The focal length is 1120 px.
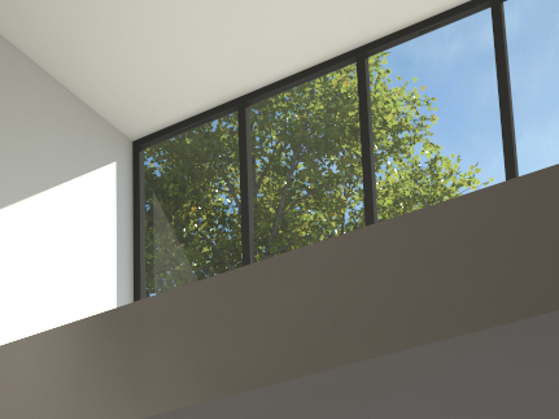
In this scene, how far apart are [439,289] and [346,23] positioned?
381 cm

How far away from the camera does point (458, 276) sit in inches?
153

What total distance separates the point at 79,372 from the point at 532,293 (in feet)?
6.17

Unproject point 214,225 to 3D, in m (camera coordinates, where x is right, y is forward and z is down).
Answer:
(-0.43, 7.70, 0.10)

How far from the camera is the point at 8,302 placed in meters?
6.61

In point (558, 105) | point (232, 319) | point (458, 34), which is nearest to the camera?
point (232, 319)

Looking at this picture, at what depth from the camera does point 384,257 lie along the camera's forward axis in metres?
4.07

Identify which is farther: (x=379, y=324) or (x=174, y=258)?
(x=174, y=258)

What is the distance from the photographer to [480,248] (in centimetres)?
388

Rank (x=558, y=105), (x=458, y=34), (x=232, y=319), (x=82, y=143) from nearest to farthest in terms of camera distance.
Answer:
(x=232, y=319) < (x=558, y=105) < (x=458, y=34) < (x=82, y=143)

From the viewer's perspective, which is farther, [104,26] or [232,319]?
[104,26]

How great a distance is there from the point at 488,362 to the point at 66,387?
1.73m

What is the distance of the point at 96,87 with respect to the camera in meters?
7.86

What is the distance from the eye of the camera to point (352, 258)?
4.13 m

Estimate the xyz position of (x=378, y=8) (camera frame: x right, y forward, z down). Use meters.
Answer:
(0.58, 7.37, -1.12)

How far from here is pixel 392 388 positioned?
164 inches

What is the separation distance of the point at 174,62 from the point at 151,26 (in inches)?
13.9

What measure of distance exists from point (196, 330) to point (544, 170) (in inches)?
54.4

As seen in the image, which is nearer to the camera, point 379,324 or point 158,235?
point 379,324

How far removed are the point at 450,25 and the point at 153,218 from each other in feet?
7.41

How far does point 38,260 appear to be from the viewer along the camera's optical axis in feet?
22.9

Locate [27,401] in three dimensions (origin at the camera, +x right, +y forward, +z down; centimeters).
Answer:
(-105, 467, 77)

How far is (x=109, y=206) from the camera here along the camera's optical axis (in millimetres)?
7867
